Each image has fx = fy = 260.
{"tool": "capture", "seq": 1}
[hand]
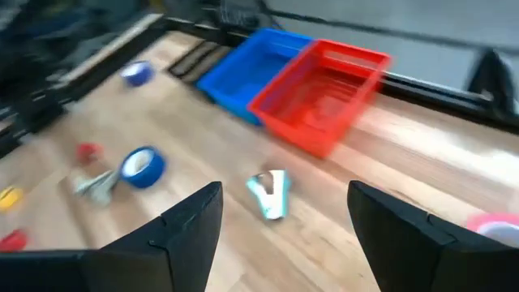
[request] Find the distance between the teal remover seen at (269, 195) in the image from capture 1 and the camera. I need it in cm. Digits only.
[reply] 29.5
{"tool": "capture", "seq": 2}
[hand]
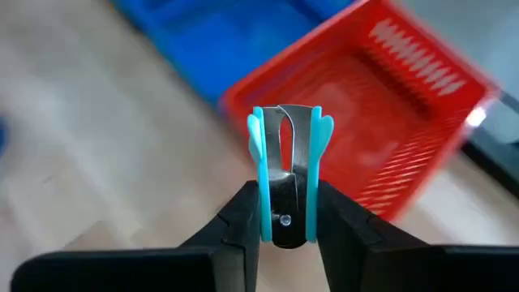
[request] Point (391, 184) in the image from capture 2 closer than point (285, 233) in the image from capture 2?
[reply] nope
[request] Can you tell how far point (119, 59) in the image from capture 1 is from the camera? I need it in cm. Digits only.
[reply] 64.4
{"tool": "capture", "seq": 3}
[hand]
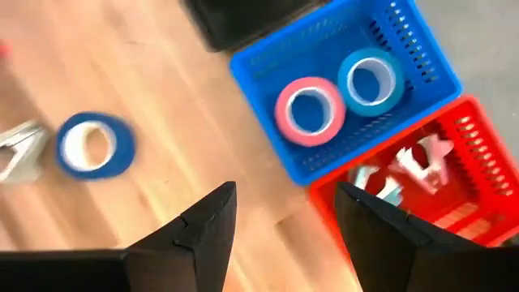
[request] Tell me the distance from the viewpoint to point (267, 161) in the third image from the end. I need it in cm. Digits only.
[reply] 34.3
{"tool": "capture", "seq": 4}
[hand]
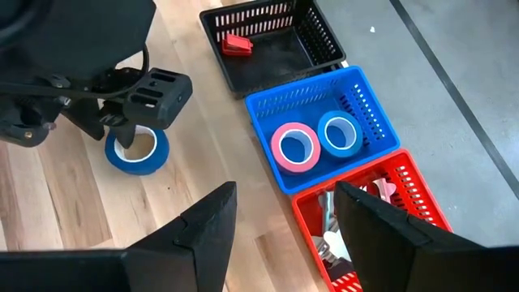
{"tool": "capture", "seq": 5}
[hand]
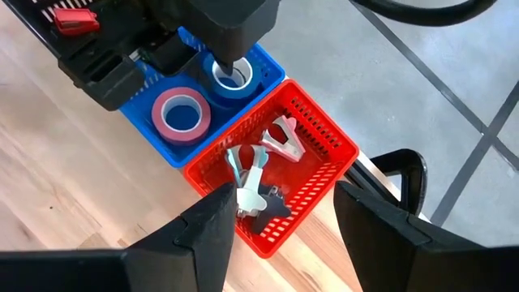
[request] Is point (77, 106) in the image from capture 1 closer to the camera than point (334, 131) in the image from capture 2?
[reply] nope
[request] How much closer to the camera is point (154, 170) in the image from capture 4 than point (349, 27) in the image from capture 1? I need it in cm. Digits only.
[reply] 162.5
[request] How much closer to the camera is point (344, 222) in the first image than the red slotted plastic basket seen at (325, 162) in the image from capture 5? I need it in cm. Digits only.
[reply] 5.0
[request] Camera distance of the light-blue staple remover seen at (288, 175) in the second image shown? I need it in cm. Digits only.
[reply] 9.5
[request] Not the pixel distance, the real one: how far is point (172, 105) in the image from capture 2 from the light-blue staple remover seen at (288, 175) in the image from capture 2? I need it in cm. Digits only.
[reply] 14.5
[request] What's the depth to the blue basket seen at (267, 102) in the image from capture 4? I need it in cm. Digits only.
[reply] 30.5
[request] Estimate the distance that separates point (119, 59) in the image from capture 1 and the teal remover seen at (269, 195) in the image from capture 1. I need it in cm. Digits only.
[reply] 57.3
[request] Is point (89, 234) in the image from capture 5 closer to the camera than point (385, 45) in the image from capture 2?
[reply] nope
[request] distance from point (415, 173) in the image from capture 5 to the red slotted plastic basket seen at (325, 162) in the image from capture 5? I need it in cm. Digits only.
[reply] 10.6
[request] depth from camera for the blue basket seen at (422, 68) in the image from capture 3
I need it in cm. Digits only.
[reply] 22.2
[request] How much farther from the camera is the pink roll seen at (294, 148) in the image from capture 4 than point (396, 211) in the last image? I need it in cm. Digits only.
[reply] 25.3
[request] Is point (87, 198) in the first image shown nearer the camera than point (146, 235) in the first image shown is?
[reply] nope
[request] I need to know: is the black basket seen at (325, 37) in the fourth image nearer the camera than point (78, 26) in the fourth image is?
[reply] nope
